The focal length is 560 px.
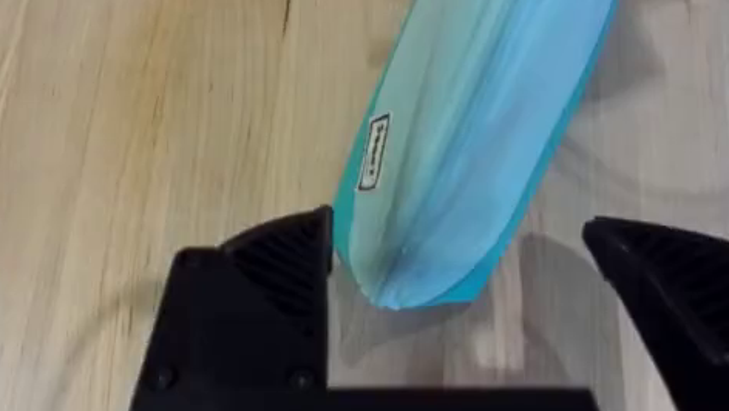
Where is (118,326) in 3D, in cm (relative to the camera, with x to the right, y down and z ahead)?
(-11.3, 5.6, 25.4)

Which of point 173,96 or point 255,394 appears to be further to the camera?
point 173,96

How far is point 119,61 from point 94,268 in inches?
4.27

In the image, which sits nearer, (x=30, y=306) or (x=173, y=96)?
(x=30, y=306)

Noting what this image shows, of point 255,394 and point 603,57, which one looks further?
point 603,57

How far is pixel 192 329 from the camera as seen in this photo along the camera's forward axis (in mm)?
122

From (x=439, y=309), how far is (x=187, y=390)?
172 millimetres

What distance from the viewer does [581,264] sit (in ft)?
0.894

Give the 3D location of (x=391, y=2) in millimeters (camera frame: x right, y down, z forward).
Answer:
(14, -110, 303)

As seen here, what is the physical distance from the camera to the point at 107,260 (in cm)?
26.1

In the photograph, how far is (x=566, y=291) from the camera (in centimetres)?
26.9

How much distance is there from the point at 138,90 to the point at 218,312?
0.197 meters

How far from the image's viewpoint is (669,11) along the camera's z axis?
30.9 cm

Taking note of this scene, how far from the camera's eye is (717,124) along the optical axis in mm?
294

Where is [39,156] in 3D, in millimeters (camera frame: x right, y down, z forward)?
(-162, -24, 271)

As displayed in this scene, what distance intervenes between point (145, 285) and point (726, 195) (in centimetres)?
28.3

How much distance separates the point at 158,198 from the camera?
27.0 cm

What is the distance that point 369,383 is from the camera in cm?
26.0

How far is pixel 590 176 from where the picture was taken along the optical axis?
0.931 feet

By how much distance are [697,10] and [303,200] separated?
23.5 cm

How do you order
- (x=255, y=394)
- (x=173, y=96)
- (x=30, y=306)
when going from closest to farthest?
1. (x=255, y=394)
2. (x=30, y=306)
3. (x=173, y=96)

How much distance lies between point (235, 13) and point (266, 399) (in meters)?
0.244

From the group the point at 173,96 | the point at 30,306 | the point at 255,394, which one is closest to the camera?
the point at 255,394
